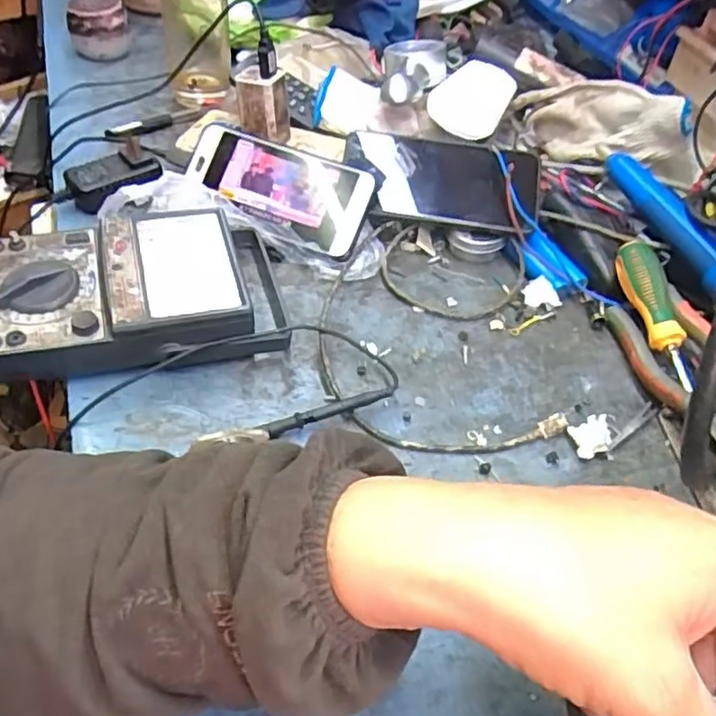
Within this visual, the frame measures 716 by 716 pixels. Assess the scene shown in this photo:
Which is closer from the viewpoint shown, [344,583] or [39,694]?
[344,583]

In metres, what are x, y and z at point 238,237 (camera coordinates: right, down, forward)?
(-0.096, -0.097, 0.525)

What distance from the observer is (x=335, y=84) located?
59.9cm

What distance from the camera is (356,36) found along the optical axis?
0.75m

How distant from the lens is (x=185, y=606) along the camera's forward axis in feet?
0.76

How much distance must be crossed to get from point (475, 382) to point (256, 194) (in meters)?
0.24

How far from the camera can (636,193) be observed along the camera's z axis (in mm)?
531

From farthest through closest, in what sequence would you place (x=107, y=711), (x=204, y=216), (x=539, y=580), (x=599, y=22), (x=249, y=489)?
(x=599, y=22) → (x=204, y=216) → (x=107, y=711) → (x=249, y=489) → (x=539, y=580)

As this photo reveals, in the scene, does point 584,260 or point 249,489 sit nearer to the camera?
point 249,489

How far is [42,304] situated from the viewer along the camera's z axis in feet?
1.36

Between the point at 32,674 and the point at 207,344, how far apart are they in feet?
0.73

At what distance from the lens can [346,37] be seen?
734 mm

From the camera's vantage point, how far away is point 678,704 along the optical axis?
200 millimetres

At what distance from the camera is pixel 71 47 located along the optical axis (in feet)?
2.39

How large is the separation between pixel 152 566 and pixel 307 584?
0.06 meters

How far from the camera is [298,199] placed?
53.5 centimetres

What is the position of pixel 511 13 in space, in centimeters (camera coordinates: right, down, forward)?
(19.1, -42.8, 80.9)

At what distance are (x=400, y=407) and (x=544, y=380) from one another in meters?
0.11

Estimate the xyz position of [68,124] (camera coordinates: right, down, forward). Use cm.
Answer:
(-26.6, -21.4, 59.9)

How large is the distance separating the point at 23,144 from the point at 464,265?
56.8 cm

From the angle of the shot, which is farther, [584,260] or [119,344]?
[584,260]

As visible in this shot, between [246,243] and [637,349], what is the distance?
1.020 ft

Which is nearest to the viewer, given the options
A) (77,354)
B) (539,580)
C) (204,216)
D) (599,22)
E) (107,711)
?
(539,580)
